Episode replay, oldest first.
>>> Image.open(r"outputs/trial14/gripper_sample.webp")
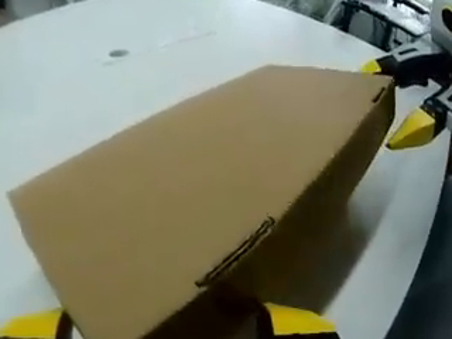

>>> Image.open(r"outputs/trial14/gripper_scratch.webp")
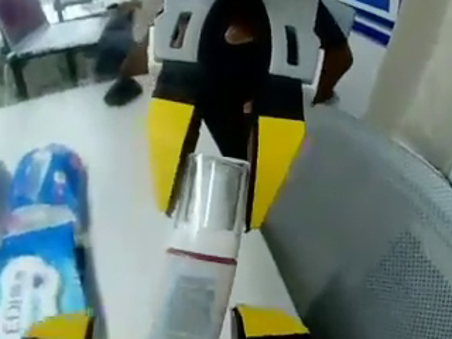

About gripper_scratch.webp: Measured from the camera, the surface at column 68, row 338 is 7 cm away.
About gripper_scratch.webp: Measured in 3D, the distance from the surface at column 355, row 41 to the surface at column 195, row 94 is 184 cm.
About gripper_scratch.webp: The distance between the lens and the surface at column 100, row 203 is 37 cm.
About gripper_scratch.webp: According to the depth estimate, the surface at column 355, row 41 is 159 cm from the camera.
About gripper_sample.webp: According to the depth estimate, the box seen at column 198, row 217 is 12 cm from the camera.
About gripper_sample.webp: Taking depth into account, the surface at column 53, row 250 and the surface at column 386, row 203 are 36 cm apart.
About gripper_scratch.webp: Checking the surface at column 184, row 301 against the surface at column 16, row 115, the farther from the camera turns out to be the surface at column 16, row 115.
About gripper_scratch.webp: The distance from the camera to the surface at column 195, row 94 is 13 cm.
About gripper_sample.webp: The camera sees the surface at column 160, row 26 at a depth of 67 cm.
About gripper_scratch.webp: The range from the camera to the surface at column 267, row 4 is 14 cm.
